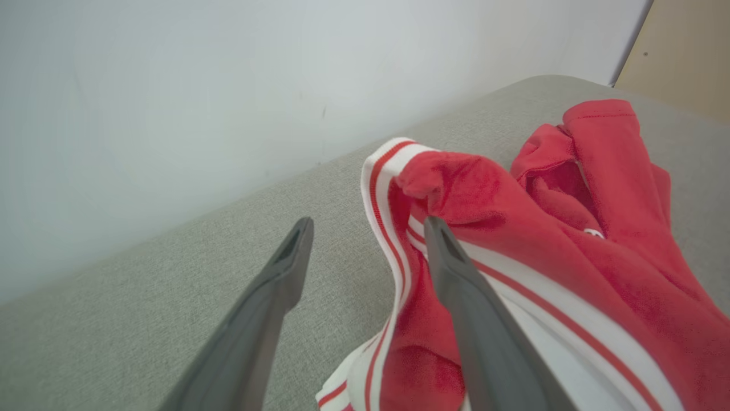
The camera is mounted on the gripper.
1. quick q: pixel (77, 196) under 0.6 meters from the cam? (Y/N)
Y
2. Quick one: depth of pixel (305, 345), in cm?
17.9 centimeters.
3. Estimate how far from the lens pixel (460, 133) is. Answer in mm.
Roughly 408 millimeters from the viewpoint.
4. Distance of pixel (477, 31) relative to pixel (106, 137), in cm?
That's roughly 63.7 centimeters.
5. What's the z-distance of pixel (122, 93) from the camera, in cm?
About 30.2 centimeters from the camera.
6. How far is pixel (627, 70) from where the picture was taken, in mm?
About 916 millimeters from the camera.
